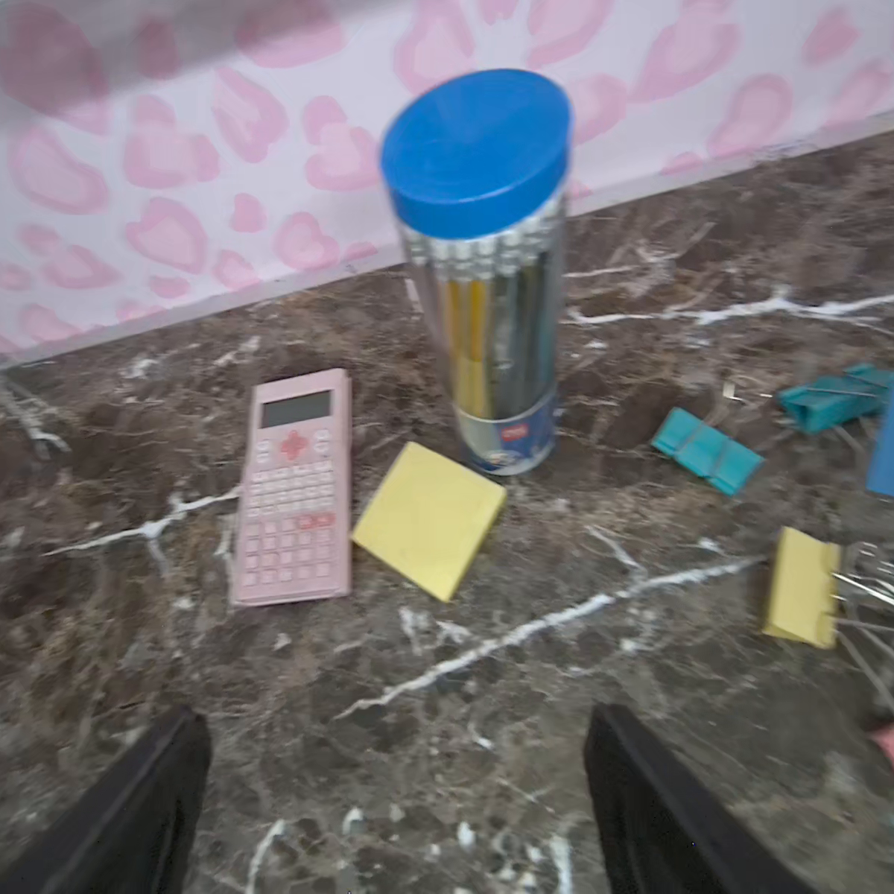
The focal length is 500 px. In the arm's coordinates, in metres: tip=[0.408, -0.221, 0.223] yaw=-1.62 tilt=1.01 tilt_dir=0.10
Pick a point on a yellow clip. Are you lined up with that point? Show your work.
Yellow clip: pixel (801, 589)
Spot straight below the gripper: (488, 745)
Gap right in the picture ≈ 0.163 m
Gap up in the picture ≈ 0.062 m
Picture right, in the arm's axes = (cos(yaw), sin(yaw)) = (cos(-1.62), sin(-1.62)) = (-0.049, -0.999)
Picture up, in the arm's axes = (-sin(yaw), cos(yaw)) = (0.999, -0.049)
Move = gap right * picture right + gap up * picture up = 0.163 * (-0.049, -0.999) + 0.062 * (0.999, -0.049) = (0.054, -0.166) m
Goal = tip + move = (0.408, -0.221) + (0.054, -0.166) = (0.462, -0.387) m
Distance to move = sqrt(0.054^2 + (-0.166)^2) = 0.175 m
Lined up (within 0.02 m)? 0.175 >= 0.02, so no
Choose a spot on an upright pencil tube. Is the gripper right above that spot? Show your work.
Upright pencil tube: pixel (487, 310)
Spot straight below the gripper: (488, 745)
Gap right in the picture ≈ 0.026 m
Gap up in the picture ≈ 0.142 m
Picture right, in the arm's axes = (cos(yaw), sin(yaw)) = (cos(-1.62), sin(-1.62)) = (-0.049, -0.999)
Picture up, in the arm's axes = (-sin(yaw), cos(yaw)) = (0.999, -0.049)
Move = gap right * picture right + gap up * picture up = 0.026 * (-0.049, -0.999) + 0.142 * (0.999, -0.049) = (0.141, -0.033) m
Goal = tip + move = (0.408, -0.221) + (0.141, -0.033) = (0.549, -0.254) m
Distance to move = sqrt(0.141^2 + (-0.033)^2) = 0.145 m
Lined up (within 0.02 m)? 0.145 >= 0.02, so no
